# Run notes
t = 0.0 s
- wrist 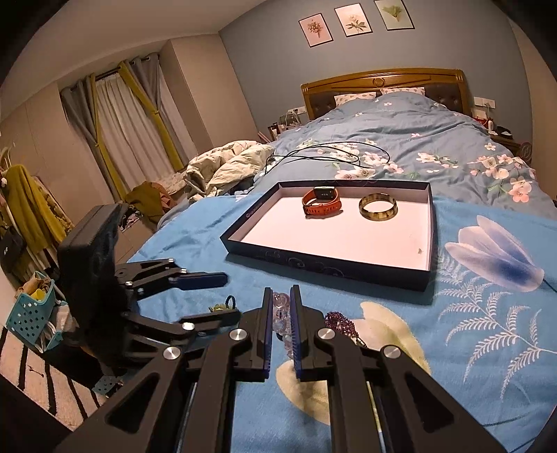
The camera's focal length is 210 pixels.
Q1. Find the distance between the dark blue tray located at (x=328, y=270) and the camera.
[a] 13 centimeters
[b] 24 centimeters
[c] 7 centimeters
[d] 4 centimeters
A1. [b] 24 centimeters

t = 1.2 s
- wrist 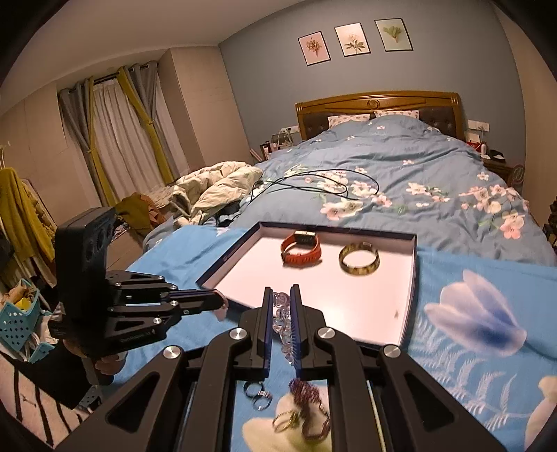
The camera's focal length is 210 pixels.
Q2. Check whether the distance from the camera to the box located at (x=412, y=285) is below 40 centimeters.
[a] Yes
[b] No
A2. [a] Yes

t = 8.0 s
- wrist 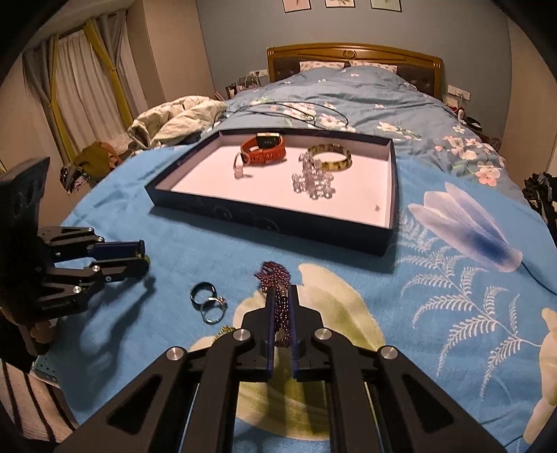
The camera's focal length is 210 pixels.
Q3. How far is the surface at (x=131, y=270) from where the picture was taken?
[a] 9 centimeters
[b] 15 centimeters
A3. [b] 15 centimeters

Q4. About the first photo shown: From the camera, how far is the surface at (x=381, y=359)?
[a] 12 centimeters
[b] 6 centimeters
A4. [b] 6 centimeters

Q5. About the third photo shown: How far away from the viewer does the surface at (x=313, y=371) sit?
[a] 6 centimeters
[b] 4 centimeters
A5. [a] 6 centimeters

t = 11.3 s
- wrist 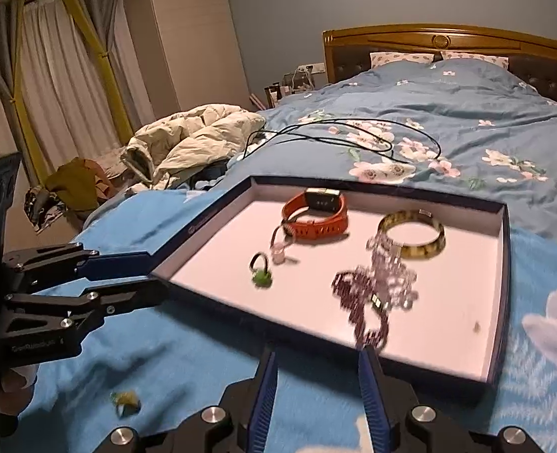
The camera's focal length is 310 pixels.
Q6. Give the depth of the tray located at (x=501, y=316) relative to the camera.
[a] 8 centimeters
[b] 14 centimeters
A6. [b] 14 centimeters

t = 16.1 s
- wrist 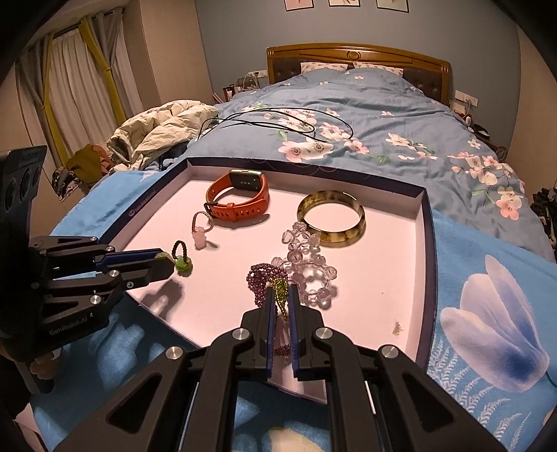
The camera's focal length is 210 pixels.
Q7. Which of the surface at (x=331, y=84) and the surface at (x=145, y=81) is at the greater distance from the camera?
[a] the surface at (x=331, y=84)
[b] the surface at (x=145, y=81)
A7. [b] the surface at (x=145, y=81)

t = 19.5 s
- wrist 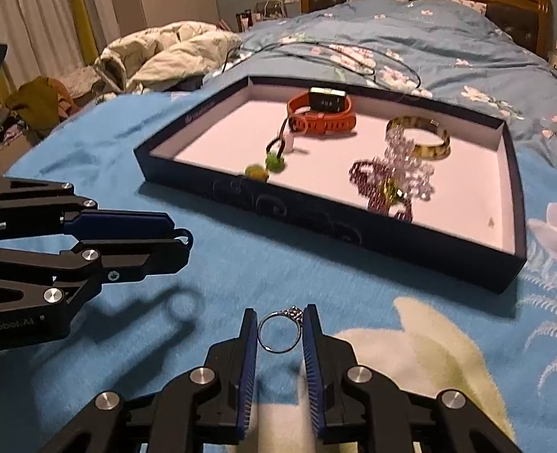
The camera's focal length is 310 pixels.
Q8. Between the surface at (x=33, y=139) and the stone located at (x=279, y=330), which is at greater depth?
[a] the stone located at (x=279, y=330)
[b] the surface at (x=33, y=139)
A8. [b] the surface at (x=33, y=139)

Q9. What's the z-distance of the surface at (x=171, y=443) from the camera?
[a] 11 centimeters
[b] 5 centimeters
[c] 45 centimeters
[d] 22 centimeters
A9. [b] 5 centimeters

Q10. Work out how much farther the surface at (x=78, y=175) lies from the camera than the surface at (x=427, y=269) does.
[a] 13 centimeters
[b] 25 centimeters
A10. [a] 13 centimeters

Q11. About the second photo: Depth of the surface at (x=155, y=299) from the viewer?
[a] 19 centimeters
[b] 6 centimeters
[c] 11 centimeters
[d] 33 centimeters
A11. [a] 19 centimeters

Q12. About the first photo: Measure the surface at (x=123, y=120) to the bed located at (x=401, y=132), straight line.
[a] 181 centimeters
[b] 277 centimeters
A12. [b] 277 centimeters

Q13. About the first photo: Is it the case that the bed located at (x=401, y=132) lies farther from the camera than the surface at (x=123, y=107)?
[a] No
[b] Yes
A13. [a] No

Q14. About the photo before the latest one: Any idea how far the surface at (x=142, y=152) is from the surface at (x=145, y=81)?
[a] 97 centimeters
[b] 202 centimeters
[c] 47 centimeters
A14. [b] 202 centimeters

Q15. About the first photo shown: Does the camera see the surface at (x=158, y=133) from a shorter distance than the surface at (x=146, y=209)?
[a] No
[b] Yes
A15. [a] No

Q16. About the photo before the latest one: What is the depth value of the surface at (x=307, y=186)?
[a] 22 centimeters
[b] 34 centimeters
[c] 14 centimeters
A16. [a] 22 centimeters

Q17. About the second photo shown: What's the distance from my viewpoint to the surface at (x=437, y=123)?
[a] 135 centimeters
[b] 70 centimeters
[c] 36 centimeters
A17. [a] 135 centimeters

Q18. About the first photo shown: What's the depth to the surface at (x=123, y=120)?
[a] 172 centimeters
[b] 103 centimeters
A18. [a] 172 centimeters

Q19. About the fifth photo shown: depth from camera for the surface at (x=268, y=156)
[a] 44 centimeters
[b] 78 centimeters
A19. [a] 44 centimeters

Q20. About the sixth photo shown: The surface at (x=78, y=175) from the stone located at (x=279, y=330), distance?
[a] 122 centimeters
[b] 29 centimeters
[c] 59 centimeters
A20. [b] 29 centimeters

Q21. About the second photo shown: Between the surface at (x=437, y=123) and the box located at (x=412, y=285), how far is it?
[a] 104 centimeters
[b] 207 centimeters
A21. [b] 207 centimeters

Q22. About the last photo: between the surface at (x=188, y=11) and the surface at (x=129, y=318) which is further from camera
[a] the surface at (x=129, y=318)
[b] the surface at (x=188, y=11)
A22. [b] the surface at (x=188, y=11)

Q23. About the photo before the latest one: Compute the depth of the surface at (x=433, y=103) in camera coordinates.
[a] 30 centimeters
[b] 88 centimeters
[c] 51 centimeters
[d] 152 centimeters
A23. [b] 88 centimeters

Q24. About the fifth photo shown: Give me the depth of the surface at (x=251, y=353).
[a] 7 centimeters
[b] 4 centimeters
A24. [a] 7 centimeters

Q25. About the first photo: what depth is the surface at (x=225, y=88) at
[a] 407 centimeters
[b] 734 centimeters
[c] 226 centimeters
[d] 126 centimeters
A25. [c] 226 centimeters

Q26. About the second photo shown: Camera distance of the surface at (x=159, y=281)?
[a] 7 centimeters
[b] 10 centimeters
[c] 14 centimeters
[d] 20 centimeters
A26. [d] 20 centimeters

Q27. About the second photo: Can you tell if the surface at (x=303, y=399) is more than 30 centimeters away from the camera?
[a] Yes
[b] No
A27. [b] No

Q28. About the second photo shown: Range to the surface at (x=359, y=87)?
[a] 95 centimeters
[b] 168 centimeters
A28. [b] 168 centimeters

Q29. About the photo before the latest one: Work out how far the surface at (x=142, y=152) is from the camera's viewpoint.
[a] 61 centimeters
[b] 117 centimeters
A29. [a] 61 centimeters

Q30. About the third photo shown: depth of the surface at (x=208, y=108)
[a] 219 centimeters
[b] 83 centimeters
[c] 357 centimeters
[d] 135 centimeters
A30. [b] 83 centimeters

